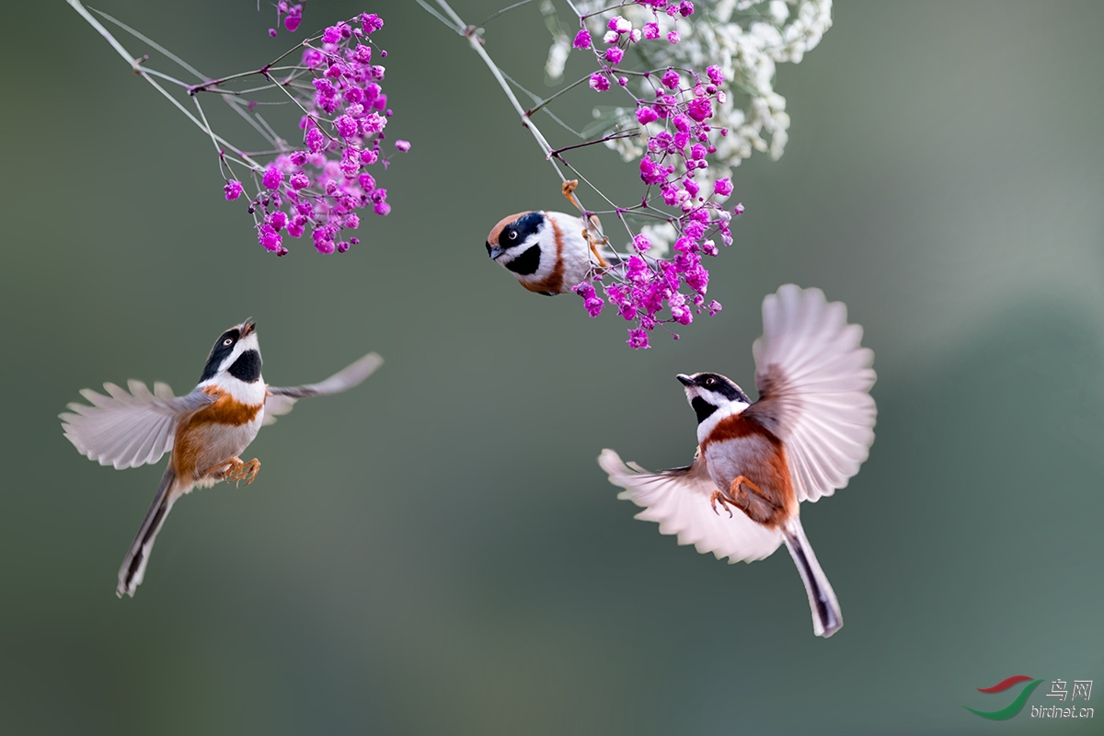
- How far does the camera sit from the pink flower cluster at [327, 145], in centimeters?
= 43.9
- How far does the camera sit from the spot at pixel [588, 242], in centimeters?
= 47.4
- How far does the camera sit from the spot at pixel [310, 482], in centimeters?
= 54.2
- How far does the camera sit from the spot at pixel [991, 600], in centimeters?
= 61.4
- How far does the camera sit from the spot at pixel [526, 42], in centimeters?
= 57.5
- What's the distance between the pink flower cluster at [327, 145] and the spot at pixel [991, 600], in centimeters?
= 38.2
